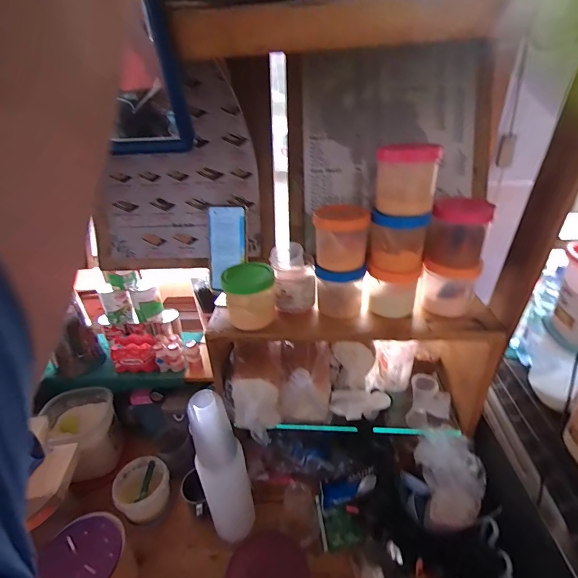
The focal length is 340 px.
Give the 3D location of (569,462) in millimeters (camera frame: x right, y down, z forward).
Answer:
(478, 295, 576)

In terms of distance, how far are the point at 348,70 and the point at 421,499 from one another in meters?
0.791

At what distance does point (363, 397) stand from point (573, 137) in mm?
521

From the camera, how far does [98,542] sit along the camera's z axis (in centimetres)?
64.0

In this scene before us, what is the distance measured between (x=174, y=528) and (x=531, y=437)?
770 millimetres

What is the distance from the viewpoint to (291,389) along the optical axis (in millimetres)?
638

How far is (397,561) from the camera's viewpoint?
63.7 centimetres

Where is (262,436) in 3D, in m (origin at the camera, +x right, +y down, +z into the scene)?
(-0.051, 0.288, 0.660)

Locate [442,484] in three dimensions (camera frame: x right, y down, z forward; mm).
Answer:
(284, 361, 625)

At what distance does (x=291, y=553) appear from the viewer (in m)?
0.599

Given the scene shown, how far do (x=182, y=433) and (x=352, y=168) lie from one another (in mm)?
752

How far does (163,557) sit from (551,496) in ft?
2.487

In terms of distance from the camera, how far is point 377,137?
60.6 centimetres

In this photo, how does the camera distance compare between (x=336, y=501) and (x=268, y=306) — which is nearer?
(x=268, y=306)

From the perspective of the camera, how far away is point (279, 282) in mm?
593

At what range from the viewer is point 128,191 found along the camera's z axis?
0.689 m

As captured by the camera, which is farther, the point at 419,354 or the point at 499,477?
the point at 419,354

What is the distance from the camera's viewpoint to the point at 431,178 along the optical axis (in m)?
0.477

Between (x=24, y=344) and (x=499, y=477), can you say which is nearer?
(x=24, y=344)

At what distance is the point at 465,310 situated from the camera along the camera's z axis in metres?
0.584

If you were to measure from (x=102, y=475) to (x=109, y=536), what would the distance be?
0.915 feet

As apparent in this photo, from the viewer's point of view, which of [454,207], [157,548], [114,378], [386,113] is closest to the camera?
[454,207]

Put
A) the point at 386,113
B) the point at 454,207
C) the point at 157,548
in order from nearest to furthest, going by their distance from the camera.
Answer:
the point at 454,207 < the point at 386,113 < the point at 157,548
